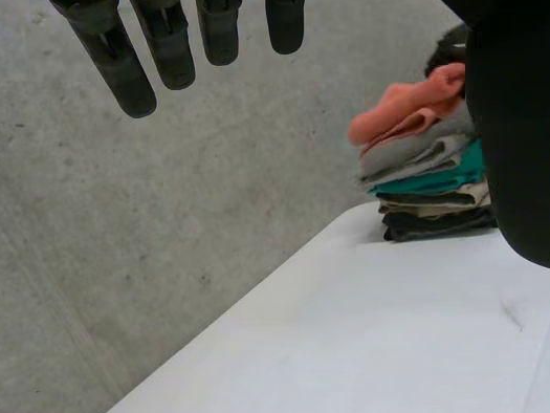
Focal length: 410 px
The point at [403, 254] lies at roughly 63 cm from the camera.
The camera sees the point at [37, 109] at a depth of 63 cm.
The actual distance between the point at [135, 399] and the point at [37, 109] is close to 45 cm.
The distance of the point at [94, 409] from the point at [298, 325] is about 33 cm.
